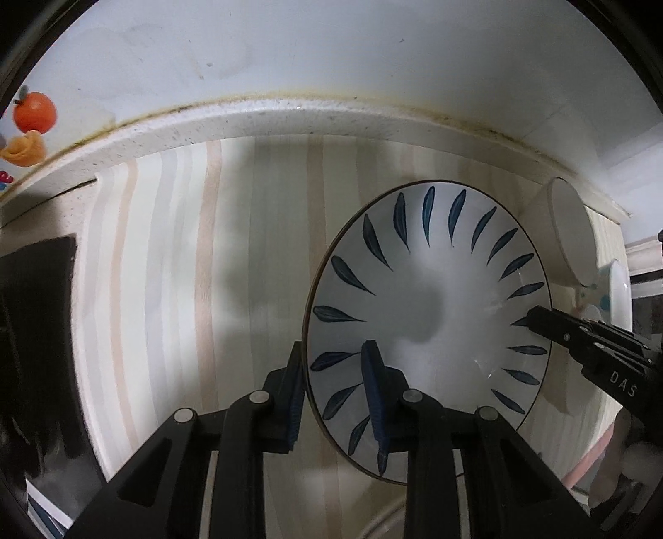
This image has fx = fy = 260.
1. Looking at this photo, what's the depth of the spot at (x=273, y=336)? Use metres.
Roughly 0.173 metres from the viewpoint.
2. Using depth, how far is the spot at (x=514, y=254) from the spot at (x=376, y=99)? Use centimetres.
~17.7 centimetres
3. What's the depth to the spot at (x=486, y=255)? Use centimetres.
That's 15.4 centimetres.
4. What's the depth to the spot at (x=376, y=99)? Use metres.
That's 0.188 metres.
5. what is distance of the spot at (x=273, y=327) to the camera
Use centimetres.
Roughly 17.3 centimetres from the viewpoint.
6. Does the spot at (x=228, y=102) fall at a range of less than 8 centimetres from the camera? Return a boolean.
false
